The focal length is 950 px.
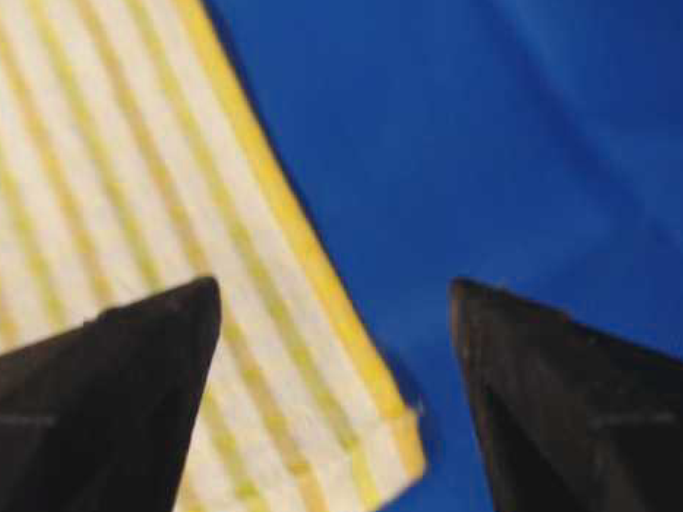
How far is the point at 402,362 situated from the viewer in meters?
0.26

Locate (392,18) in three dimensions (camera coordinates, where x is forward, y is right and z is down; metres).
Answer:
(0.298, 0.016, -0.074)

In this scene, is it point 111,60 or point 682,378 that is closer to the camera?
point 682,378

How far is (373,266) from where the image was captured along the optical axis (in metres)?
0.27

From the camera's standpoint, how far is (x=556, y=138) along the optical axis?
0.914 ft

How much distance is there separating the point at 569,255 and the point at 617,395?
0.576ft

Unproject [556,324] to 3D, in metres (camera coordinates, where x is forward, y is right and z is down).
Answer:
(0.121, 0.027, 0.009)

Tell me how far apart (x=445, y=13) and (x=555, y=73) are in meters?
0.04

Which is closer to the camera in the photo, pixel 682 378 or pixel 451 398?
pixel 682 378

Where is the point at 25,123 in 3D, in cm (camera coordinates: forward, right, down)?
(29.3, -9.7, -4.1)

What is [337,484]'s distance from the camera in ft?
0.81

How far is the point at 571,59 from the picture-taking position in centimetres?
28.8

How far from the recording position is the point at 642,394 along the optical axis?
93mm

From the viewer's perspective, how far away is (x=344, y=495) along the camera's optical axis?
9.73 inches

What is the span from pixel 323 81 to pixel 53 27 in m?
0.09

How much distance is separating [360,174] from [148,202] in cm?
6.3

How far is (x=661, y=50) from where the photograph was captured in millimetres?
287

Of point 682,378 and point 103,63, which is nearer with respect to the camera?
point 682,378

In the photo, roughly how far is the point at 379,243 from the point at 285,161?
1.52 inches

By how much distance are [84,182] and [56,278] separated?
0.102 feet

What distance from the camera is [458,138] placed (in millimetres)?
281
